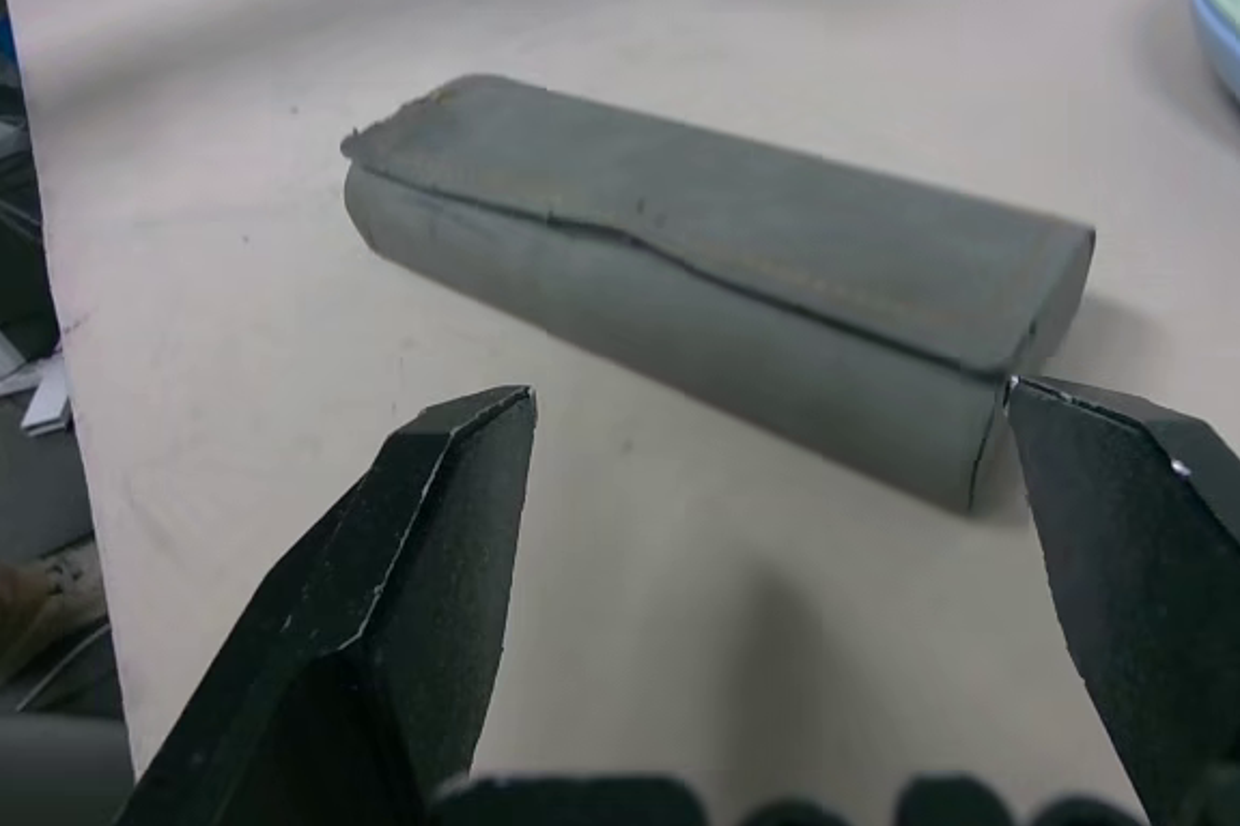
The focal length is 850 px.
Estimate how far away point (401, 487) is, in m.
0.07
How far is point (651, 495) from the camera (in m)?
0.14
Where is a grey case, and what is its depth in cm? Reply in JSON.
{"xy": [853, 310], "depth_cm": 12.9}
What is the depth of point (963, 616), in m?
0.12
